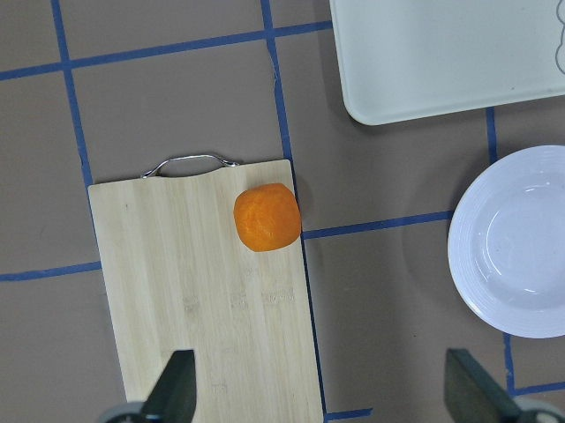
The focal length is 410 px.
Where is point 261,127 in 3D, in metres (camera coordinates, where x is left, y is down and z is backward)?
(0.027, -0.101, -0.481)

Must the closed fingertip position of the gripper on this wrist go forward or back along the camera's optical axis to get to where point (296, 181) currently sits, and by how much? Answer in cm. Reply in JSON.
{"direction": "forward", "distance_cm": 32.8}

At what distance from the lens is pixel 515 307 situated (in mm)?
481

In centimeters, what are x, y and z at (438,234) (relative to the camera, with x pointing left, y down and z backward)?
(-18.5, 2.6, -49.5)

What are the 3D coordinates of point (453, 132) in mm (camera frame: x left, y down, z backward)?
(-197, -95, -480)

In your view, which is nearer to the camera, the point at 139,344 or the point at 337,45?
the point at 337,45

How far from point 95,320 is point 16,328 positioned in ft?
0.335

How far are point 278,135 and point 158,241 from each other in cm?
19.0

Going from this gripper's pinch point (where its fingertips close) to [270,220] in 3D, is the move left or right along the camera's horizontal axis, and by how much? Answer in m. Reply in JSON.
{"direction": "left", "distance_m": 0.027}

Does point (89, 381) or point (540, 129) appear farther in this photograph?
point (89, 381)

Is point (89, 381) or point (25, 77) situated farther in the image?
point (89, 381)

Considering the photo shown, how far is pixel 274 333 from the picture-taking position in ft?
1.637

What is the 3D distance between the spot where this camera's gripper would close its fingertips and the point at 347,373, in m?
0.389

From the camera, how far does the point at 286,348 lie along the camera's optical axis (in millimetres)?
501

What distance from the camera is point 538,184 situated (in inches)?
18.43

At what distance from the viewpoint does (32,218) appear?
19.48 inches

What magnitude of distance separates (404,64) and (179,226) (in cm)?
32.1

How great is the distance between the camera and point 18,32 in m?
0.470

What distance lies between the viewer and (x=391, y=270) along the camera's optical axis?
500 millimetres

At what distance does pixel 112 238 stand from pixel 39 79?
0.203 metres

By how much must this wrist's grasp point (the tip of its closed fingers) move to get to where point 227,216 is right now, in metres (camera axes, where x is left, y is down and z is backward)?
(0.080, -0.054, -0.323)

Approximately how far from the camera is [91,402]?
1.713 feet

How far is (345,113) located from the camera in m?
0.478

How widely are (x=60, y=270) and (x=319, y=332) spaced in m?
0.327

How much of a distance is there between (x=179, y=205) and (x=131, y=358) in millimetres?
200
